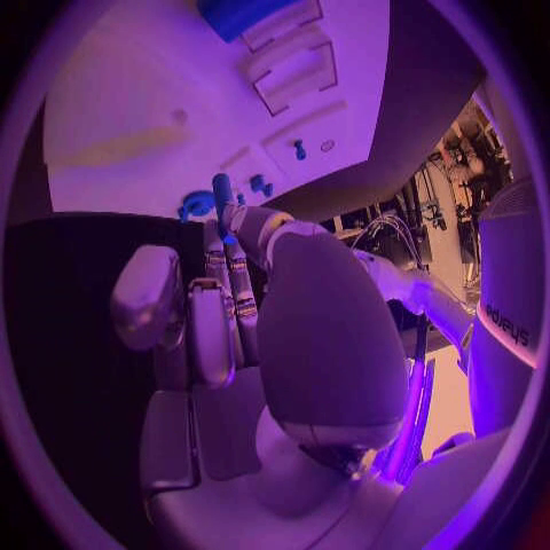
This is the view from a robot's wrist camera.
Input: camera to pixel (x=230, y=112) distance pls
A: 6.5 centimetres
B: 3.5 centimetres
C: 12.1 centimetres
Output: C
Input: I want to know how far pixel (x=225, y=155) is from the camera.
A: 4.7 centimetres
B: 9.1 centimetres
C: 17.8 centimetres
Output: C
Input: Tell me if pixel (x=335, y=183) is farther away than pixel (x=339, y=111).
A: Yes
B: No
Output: A
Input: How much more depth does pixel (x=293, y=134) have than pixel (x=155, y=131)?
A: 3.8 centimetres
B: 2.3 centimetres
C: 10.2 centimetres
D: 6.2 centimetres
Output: D
